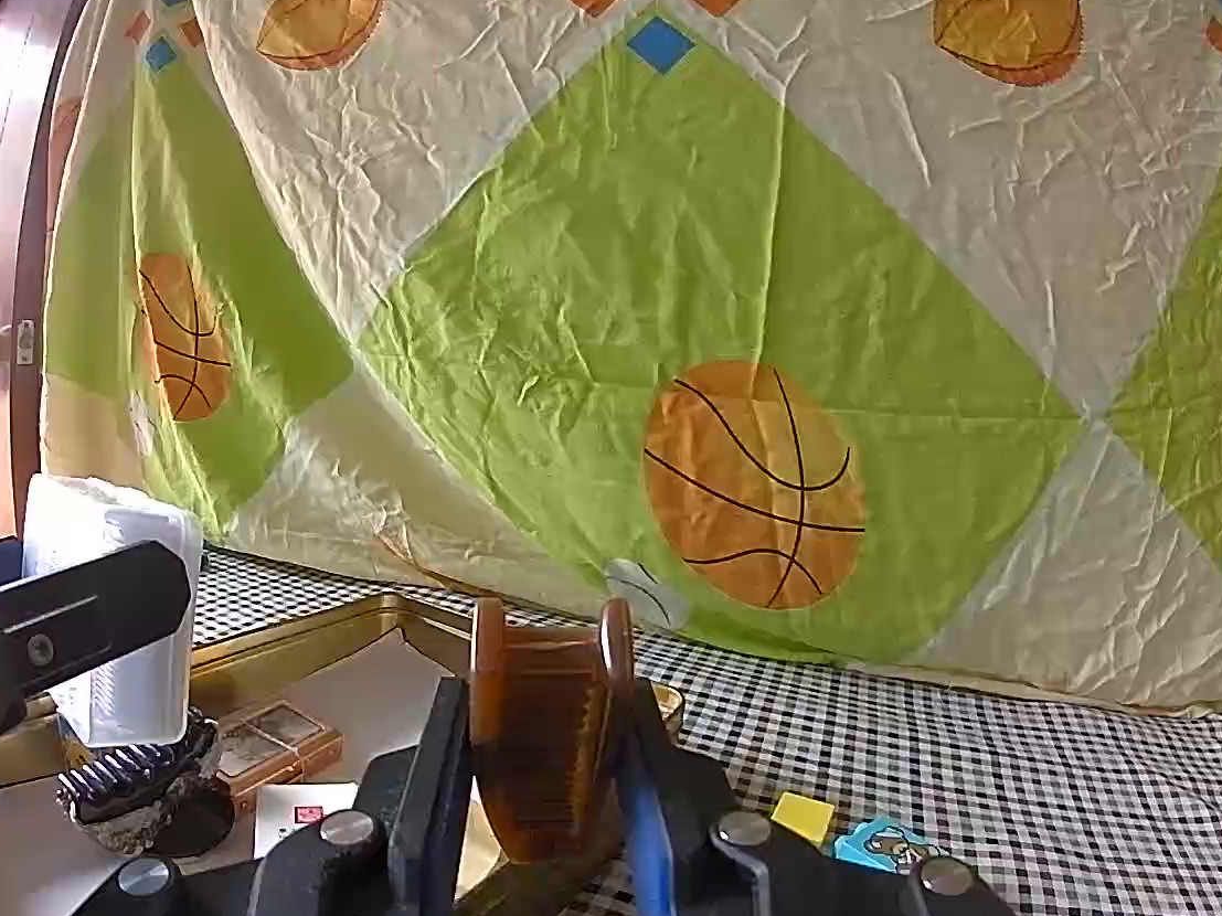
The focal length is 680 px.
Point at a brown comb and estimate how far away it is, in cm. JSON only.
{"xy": [551, 696], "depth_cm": 10.8}
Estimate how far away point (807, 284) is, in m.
0.389
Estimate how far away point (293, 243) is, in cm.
51.8
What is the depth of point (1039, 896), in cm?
20.7
